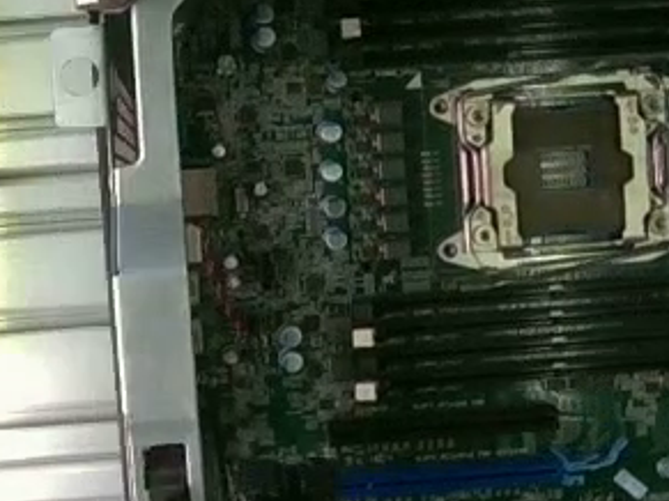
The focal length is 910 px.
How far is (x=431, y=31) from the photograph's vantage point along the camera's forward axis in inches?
14.02

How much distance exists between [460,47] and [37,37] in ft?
0.554

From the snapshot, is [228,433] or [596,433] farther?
[596,433]

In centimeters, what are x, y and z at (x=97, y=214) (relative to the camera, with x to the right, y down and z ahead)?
(-9.6, -1.4, 36.0)

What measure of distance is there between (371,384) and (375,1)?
146 mm

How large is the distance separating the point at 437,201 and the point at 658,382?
115 mm

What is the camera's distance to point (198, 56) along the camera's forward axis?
0.345 metres

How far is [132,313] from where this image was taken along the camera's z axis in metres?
0.199

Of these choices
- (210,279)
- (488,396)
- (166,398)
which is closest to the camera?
(166,398)

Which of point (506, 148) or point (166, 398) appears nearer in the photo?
point (166, 398)

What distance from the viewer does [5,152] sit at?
354mm

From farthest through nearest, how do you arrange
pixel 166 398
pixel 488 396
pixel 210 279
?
pixel 488 396, pixel 210 279, pixel 166 398

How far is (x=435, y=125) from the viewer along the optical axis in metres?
0.360

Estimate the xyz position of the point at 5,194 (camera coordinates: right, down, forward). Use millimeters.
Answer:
(-134, -23, 354)

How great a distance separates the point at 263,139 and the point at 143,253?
155 millimetres

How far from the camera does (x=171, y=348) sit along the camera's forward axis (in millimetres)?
201

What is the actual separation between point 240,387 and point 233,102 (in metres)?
0.111

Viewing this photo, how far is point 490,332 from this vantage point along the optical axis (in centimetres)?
36.7

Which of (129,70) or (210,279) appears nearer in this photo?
(129,70)

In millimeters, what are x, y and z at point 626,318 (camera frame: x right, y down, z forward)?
(113, 26, 375)

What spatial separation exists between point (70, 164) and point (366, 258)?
0.125 m

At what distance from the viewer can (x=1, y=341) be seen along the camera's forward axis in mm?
356

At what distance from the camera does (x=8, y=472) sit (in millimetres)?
359
